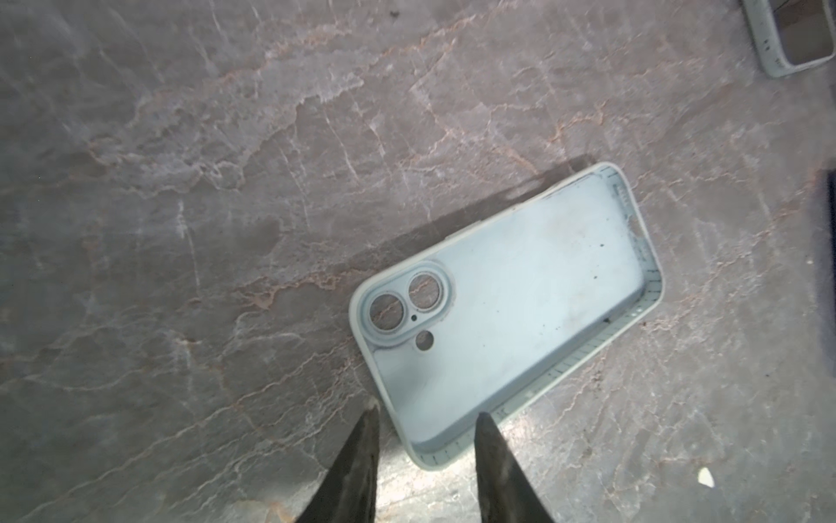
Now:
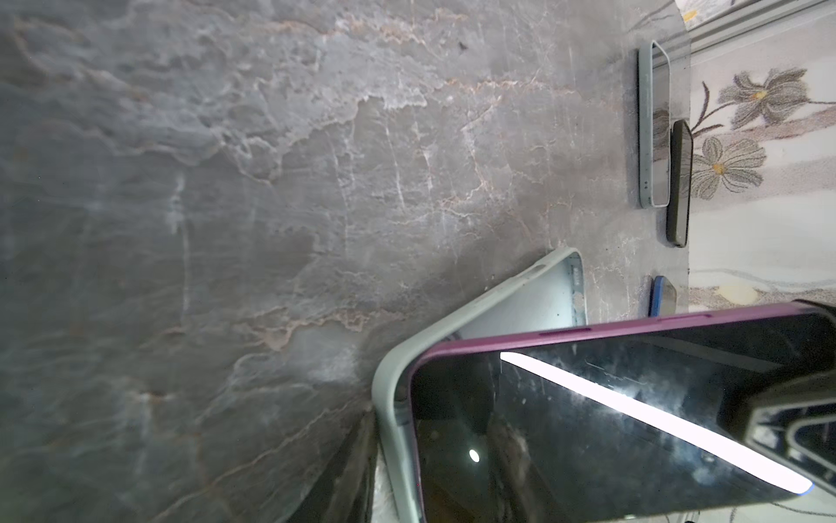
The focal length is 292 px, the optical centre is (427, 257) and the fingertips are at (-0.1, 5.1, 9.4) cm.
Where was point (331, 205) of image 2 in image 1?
[288, 194]
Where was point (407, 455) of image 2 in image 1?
[382, 380]
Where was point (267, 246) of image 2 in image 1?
[244, 234]
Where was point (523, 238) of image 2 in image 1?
[523, 173]
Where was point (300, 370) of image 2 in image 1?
[286, 323]
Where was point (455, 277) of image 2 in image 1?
[431, 229]
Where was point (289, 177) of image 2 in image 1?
[251, 182]
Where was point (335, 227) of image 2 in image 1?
[295, 210]
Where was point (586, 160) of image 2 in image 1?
[619, 55]
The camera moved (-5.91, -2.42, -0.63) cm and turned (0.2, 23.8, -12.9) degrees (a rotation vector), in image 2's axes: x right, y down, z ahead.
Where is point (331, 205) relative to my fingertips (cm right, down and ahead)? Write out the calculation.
Match in image 1: (288, 194)
Lens distortion: small
With the camera's turn undone = (288, 194) rotated by (-0.2, -23.8, 12.9) degrees = (118, 116)
Parallax in x = 118 - 331 = -213 px
Pixels from centre = 118 - 427 = -309 px
Depth = (focal length * move right - pixels from centre * move ahead) / parallax = (292 * (-5.91) - (-309) * (-0.63)) / (-213) = (-1725.72 - 194.67) / (-213) = -1920.39 / (-213) = 9.0 cm
Right of the camera = (x - centre x) * depth / focal length = (331 - 427) * 9.0 / 292 = -3.0 cm
Down from the camera = (y - centre y) * depth / focal length = (205 - 257) * 9.0 / 292 = -1.6 cm
From the fingertips = (right, down, depth) - fingertips = (-3.0, -1.6, 9.0) - (-0.1, 5.1, 9.4) = (-2.9, -6.7, -0.4) cm
Would the fingertips close on that exact spot? no
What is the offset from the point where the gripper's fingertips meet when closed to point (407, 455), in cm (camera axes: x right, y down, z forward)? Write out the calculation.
Match in image 1: (382, 380)
Lens distortion: small
With the camera's turn undone = (382, 380) rotated by (-0.2, -23.8, 12.9) degrees = (207, 374)
Parallax in x = 207 - 407 = -200 px
Pixels from centre = 207 - 427 = -220 px
Depth = (focal length * move right - pixels from centre * move ahead) / parallax = (292 * (-5.91) - (-220) * (-0.63)) / (-200) = (-1725.72 - 138.6) / (-200) = -1864.32 / (-200) = 9.3 cm
Right of the camera ≈ -0.7 cm
Down from the camera ≈ 5.9 cm
From the fingertips = (right, down, depth) - fingertips = (-0.7, 5.9, 9.3) - (-0.1, 5.1, 9.4) = (-0.6, 0.8, -0.1) cm
Would the fingertips close on that exact spot? yes
